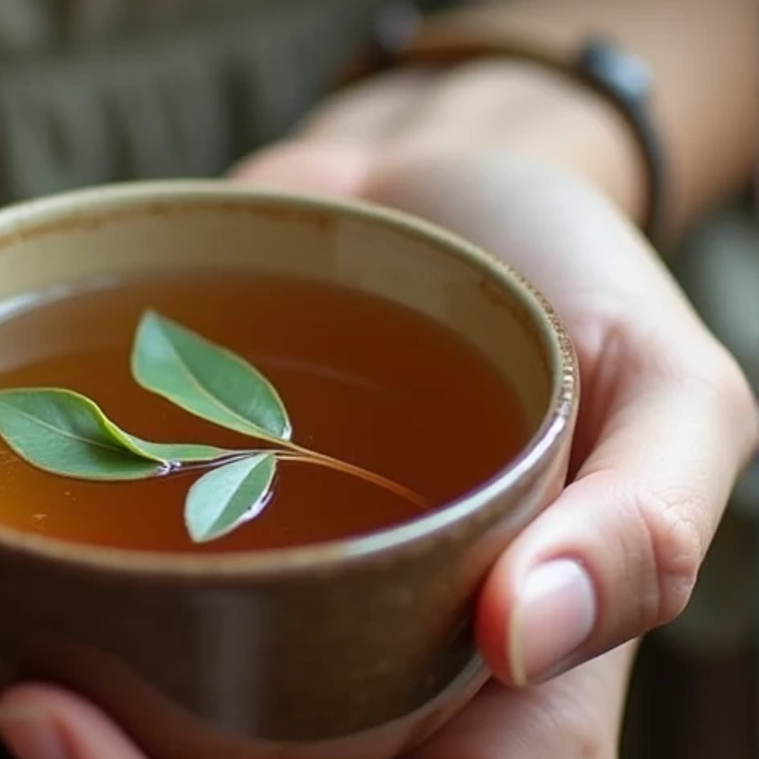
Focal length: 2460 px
Could you estimate how far the ceramic cup is from the camera? Answer: 0.316 m
Could you estimate how far the brown leather bracelet is from the camera? Answer: 0.512 m
Could you estimate how far the cup rim is from the camera? Answer: 0.315 m
